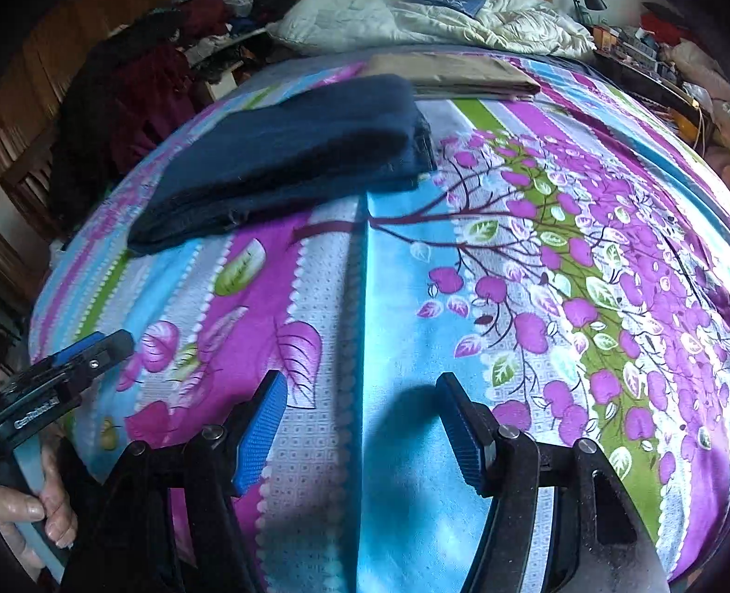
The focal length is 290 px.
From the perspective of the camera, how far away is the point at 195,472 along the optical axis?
2.18 inches

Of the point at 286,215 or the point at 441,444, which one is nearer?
the point at 441,444

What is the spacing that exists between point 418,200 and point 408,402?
0.14 m

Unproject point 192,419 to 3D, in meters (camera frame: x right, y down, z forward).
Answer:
(-0.105, 0.074, 0.140)

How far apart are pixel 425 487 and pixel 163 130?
135.9cm

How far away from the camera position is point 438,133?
26.9 cm

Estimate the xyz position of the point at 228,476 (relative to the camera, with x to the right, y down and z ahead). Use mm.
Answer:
(-38, 49, 61)

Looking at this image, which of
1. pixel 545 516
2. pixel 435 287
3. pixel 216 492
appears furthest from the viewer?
pixel 435 287

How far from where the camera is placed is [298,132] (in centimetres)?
25.8

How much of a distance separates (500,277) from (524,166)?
0.459 ft

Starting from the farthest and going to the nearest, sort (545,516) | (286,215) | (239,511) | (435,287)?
(286,215), (435,287), (239,511), (545,516)

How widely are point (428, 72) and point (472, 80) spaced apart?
9.3 cm

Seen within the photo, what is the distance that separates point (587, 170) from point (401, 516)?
0.33 metres

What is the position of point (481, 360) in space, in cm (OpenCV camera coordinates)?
(5.9, 3.2, 13.3)

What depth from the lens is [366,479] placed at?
109 mm

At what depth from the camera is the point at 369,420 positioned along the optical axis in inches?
4.96

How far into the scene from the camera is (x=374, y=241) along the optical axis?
0.623 ft

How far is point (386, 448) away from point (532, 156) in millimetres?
287

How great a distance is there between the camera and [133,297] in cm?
22.3

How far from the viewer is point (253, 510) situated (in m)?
0.10

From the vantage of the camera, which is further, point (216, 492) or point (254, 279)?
point (254, 279)

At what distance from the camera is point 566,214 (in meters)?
0.18

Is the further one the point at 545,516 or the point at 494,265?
the point at 494,265
